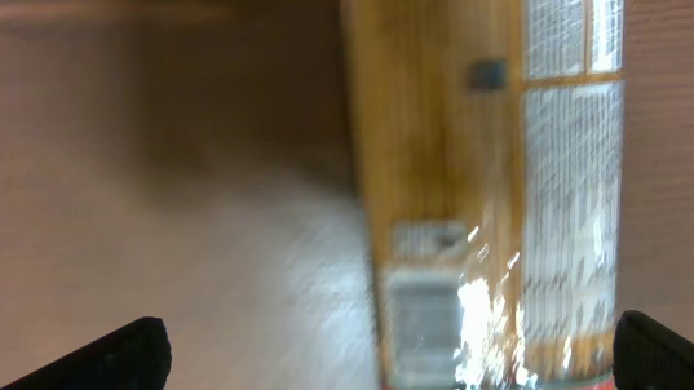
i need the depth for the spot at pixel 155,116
14.9 cm, roughly.
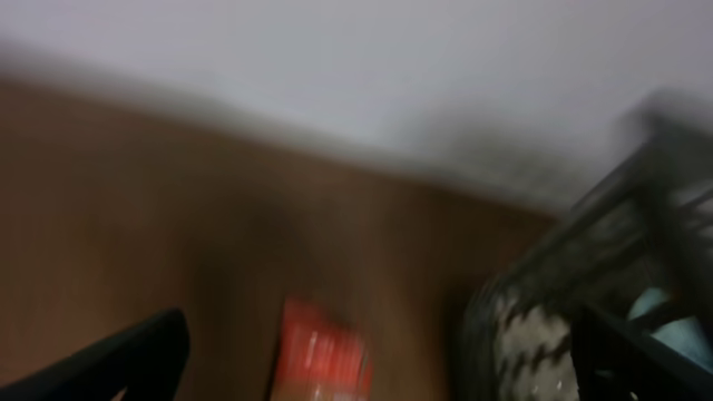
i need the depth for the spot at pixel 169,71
42.1 cm, roughly.
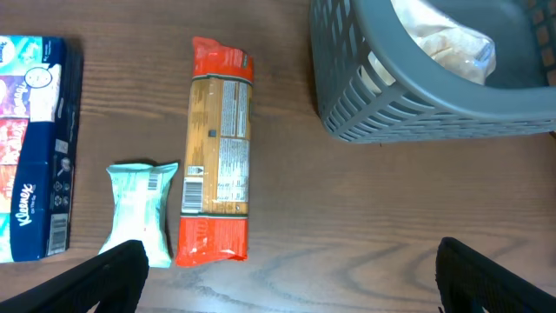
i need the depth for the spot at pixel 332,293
37.7 cm, roughly.
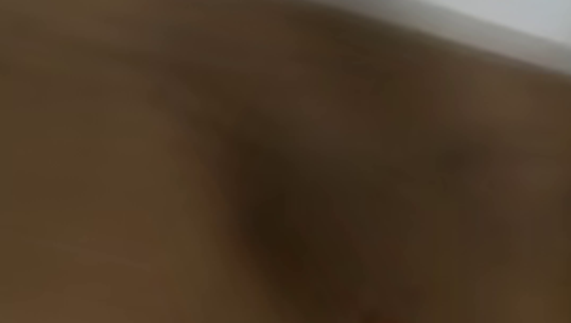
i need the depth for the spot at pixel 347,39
47.7 cm, roughly.
